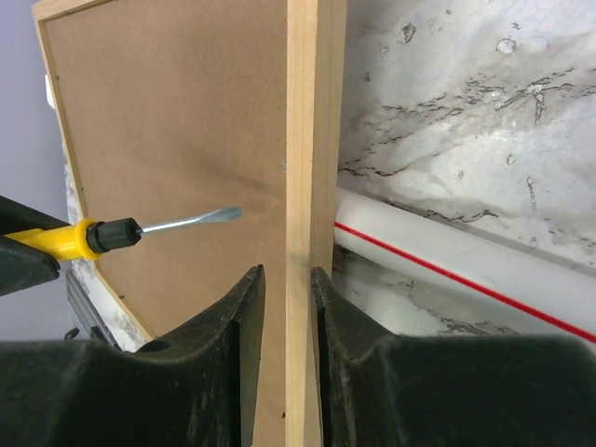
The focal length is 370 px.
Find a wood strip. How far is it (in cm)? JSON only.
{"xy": [315, 20], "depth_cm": 12.4}
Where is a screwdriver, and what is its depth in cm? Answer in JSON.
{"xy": [88, 239], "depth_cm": 15.7}
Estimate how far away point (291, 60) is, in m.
0.135
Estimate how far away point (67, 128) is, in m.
0.421
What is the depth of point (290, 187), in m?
0.153
